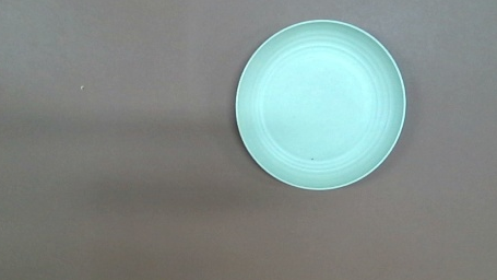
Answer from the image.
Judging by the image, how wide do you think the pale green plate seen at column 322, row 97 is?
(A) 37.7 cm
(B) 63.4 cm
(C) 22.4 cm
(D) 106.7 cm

C

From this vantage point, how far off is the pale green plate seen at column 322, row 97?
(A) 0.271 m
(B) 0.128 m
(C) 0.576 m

C

